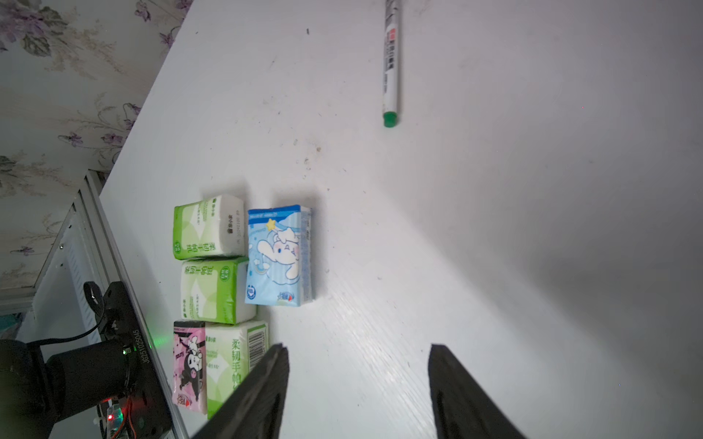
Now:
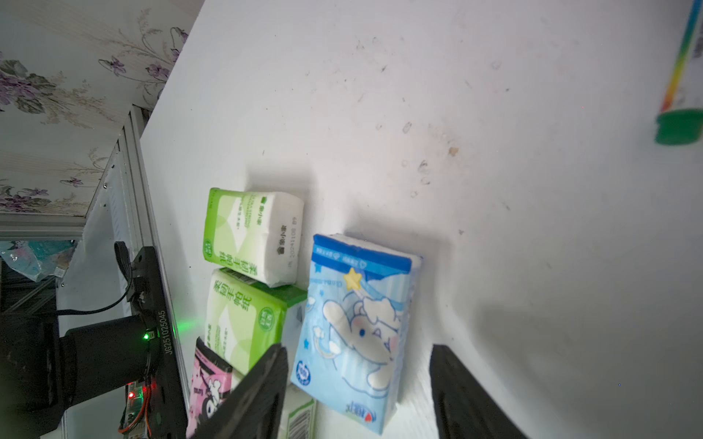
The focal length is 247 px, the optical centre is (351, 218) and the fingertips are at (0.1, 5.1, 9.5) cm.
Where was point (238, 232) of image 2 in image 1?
[199, 226]
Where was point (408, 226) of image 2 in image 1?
[303, 195]
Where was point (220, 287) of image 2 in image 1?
[190, 269]
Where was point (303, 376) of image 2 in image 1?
[251, 293]
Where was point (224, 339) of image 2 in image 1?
[196, 302]
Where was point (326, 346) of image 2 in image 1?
[261, 267]
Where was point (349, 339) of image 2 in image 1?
[273, 257]
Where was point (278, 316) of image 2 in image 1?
[232, 268]
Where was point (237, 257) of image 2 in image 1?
[199, 243]
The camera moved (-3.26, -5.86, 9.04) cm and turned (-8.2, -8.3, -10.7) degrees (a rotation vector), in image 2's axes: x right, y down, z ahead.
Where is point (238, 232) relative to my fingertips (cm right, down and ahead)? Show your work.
Same point in image 1: (199, 226)
Lens distortion: small
Corrected for the turn = (199, 226) rotated by (8.2, 8.3, 10.7) degrees = (247, 168)
Parallax in y = 168 - 232 = -64 px
Pixels from centre = 168 - 218 = -50 px
Depth = (focal length * move down - pixels from centre * move ahead) / parallax = (247 * (-5.86) - (-50) * 9.04) / (-64) = (-1447.42 - (-452)) / (-64) = -995.42 / (-64) = 15.6 cm
Right of the camera = (x - centre x) * depth / focal length = (238 - 351) * 15.6 / 247 = -7.1 cm
Down from the camera = (y - centre y) * depth / focal length = (232 - 218) * 15.6 / 247 = 0.9 cm
From the fingertips = (right, down, depth) - fingertips = (-7.1, 0.9, 15.6) - (0.1, 5.1, 9.5) = (-7.2, -4.2, 6.1) cm
If I closed now, would that point be between the fingertips? no
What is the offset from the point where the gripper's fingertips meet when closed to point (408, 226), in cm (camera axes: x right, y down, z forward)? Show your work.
Same point in image 1: (303, 195)
Lens distortion: small
Corrected for the turn = (303, 195) rotated by (8.2, 8.3, 10.7) degrees = (347, 154)
Parallax in y = 154 - 226 = -72 px
Pixels from centre = 154 - 218 = -64 px
Depth = (focal length * move down - pixels from centre * move ahead) / parallax = (247 * (-5.86) - (-64) * 9.04) / (-72) = (-1447.42 - (-578.56)) / (-72) = -868.86 / (-72) = 12.1 cm
Right of the camera = (x - centre x) * depth / focal length = (408 - 351) * 12.1 / 247 = 2.8 cm
Down from the camera = (y - centre y) * depth / focal length = (226 - 218) * 12.1 / 247 = 0.4 cm
From the fingertips = (right, down, depth) - fingertips = (2.8, 0.4, 12.1) - (0.1, 5.1, 9.5) = (2.7, -4.7, 2.6) cm
If I closed now, would that point be between the fingertips? no
